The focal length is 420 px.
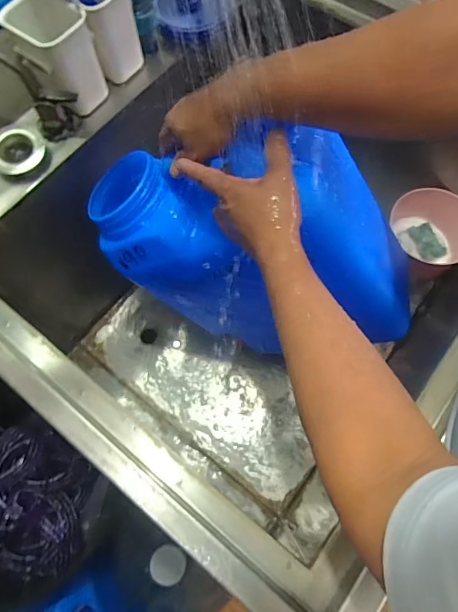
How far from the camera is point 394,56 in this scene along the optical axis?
304mm

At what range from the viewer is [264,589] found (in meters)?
0.351

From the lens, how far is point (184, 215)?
20.39 inches

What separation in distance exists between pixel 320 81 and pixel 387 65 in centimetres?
5.2

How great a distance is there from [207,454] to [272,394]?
0.161 metres

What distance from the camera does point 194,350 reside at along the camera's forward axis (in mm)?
848

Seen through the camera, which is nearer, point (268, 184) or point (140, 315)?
point (268, 184)

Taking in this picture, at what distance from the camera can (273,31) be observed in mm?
680

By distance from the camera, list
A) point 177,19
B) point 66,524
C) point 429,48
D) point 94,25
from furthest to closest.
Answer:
point 66,524 → point 177,19 → point 94,25 → point 429,48

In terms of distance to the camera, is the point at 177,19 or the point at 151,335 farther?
the point at 151,335

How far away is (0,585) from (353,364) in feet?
2.518

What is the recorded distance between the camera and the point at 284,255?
364 mm

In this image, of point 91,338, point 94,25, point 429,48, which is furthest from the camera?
point 91,338

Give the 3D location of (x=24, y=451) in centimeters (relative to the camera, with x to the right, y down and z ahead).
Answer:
(-36.3, 26.0, 76.2)

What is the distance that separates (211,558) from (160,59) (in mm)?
632

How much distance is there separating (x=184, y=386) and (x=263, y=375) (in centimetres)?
15.5

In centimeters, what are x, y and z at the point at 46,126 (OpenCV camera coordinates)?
(-23.5, -23.1, 54.7)

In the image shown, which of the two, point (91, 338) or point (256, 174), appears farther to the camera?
point (91, 338)

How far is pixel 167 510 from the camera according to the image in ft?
1.216

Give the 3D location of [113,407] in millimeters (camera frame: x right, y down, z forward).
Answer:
(-119, 104, 437)

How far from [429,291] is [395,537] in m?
0.720

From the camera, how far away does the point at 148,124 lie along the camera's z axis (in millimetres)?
633

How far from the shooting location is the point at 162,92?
0.609 m
